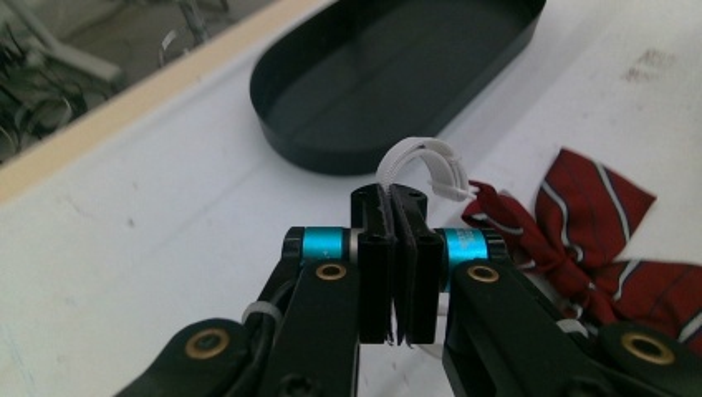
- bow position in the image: (596, 240)
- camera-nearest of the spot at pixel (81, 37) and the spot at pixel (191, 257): the spot at pixel (191, 257)
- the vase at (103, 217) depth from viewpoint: not in frame
